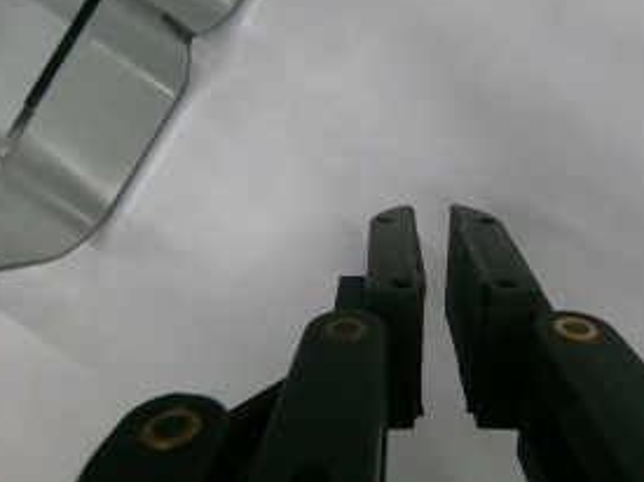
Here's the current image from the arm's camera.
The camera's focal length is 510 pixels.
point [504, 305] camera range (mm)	72
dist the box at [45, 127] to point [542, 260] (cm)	12.9
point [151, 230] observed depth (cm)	13.5
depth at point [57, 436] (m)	0.143
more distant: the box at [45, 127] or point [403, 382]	box at [45, 127]
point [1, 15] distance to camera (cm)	13.6
